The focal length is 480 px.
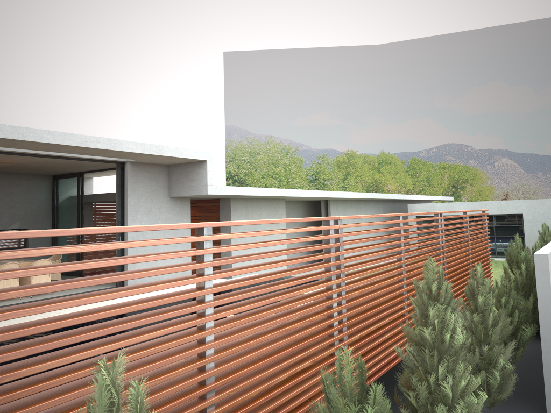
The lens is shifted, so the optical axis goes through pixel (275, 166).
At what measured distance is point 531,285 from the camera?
342 inches

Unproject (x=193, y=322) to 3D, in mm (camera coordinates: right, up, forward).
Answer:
(-503, -965, 2934)

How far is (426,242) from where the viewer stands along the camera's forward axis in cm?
685

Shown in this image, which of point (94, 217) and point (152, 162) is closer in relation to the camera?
point (152, 162)

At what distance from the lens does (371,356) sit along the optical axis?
16.4 ft

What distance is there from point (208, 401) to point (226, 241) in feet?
42.4

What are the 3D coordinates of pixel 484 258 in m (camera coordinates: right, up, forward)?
(4.43, -1.95, 10.08)

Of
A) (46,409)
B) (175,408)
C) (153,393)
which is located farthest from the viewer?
(175,408)

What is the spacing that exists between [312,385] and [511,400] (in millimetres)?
4847

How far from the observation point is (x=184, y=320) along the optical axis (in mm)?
2967

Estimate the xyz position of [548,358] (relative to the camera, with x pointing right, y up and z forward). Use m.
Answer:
(3.82, -2.69, 6.67)

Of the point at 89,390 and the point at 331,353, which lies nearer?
the point at 89,390

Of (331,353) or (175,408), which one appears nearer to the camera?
(175,408)

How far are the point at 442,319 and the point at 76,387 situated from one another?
338 centimetres

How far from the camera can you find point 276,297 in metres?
3.69

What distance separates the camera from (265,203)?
17.5 meters

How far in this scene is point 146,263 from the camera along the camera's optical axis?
41.8 feet

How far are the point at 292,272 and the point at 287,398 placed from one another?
95cm

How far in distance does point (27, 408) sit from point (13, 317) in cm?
41

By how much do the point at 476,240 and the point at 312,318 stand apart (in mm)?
6508

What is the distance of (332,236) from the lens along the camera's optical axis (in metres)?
4.50

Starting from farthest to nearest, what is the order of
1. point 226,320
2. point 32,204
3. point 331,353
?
point 32,204
point 331,353
point 226,320

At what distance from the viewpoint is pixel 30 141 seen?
8897 millimetres
